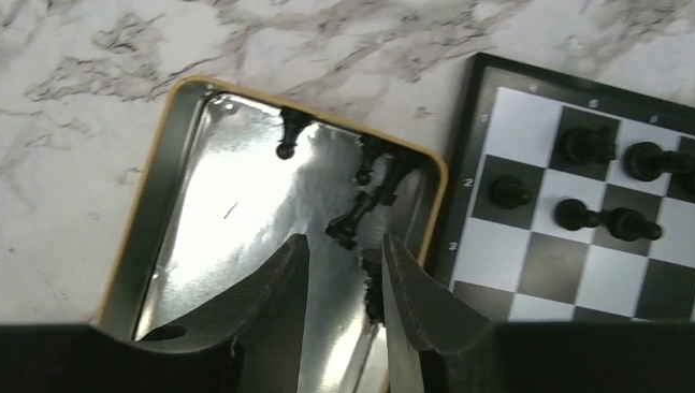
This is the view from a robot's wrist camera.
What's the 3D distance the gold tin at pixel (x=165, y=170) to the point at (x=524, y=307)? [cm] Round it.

18 cm

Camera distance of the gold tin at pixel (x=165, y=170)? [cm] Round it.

21 cm

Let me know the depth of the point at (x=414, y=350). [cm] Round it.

7 cm

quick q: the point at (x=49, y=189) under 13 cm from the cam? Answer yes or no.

no

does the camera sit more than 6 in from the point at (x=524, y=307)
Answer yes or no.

yes

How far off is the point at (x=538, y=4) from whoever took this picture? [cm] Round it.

23 cm

